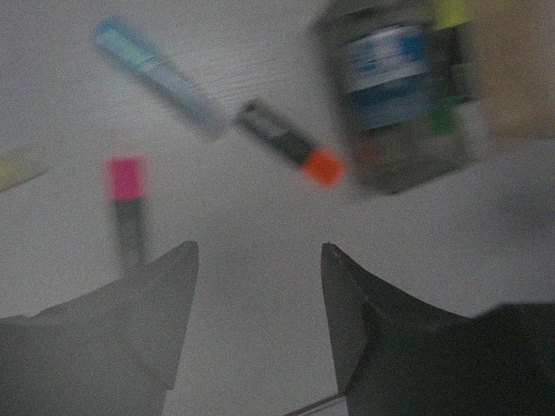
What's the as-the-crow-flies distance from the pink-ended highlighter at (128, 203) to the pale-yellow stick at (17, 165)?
8.5 centimeters
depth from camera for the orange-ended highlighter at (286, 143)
29.7 centimeters
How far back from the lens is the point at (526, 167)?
37.4 centimeters
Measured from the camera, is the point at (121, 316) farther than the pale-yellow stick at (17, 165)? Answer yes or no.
no
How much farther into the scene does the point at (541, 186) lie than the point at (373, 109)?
11.8 centimeters
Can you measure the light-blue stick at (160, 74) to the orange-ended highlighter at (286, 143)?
11.6 centimeters
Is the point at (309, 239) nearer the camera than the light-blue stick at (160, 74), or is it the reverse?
the light-blue stick at (160, 74)
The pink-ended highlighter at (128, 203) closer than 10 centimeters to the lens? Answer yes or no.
no
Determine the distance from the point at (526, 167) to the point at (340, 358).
38.7 centimeters
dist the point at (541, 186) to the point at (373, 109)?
26.2 centimeters
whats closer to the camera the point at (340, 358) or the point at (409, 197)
the point at (340, 358)
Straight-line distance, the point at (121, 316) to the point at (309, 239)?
26.5 centimeters
